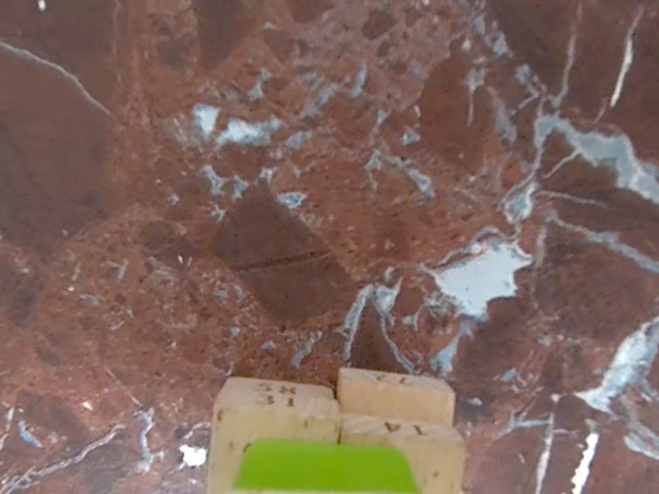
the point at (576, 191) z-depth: 6 inches
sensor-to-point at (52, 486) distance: 6 inches
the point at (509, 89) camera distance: 6 inches
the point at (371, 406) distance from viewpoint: 5 inches
